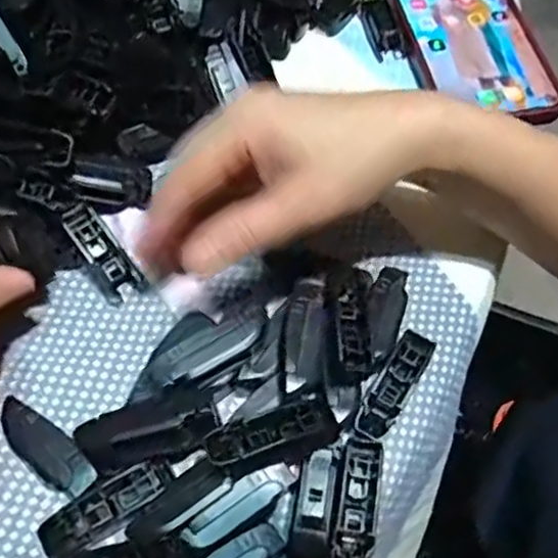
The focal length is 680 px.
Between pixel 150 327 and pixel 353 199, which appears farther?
pixel 150 327

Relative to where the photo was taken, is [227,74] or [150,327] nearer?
[150,327]

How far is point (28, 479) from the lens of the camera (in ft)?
0.958

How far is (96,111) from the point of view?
340 millimetres

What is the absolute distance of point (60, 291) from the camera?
1.099 feet

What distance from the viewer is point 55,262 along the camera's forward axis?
1.112 feet

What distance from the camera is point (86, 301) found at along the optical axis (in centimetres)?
33.3

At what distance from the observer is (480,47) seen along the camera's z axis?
40.8 cm

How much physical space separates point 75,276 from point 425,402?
0.180m

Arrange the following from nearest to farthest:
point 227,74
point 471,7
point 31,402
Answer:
point 31,402, point 227,74, point 471,7

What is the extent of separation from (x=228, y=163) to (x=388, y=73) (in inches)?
7.01

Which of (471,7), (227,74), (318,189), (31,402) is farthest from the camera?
(471,7)

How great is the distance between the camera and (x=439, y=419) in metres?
0.309

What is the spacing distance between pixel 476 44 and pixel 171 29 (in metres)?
0.180

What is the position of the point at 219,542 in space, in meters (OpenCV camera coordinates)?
(-0.023, 0.104, 0.264)

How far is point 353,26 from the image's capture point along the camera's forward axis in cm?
43.8

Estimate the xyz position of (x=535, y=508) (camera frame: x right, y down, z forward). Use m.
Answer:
(0.181, 0.162, 0.460)

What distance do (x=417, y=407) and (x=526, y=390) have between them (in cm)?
18.5

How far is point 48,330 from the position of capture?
0.327 metres

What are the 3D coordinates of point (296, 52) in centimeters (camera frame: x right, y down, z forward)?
(1.2, -13.9, 42.3)

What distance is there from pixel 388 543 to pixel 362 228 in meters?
0.198

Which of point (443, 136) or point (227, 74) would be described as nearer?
point (443, 136)

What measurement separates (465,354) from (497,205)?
7.5 cm
